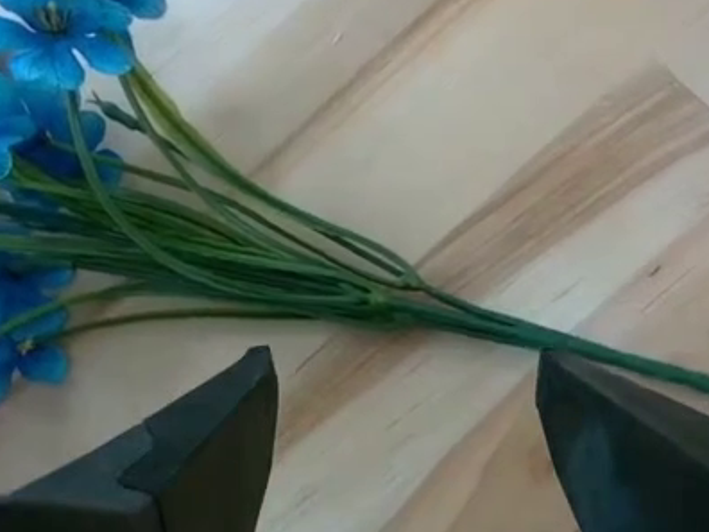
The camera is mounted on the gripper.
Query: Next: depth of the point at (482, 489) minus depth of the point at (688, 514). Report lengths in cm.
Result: About 9.6 centimetres.
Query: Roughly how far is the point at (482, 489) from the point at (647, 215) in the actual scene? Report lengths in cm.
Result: About 9.0 centimetres.
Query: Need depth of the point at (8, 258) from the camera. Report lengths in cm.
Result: About 17.5 centimetres.
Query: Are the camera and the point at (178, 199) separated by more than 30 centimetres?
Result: Nope.
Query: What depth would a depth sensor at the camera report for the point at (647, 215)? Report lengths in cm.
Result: About 16.4 centimetres.
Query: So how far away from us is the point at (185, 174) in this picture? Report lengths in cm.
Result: About 17.0 centimetres.
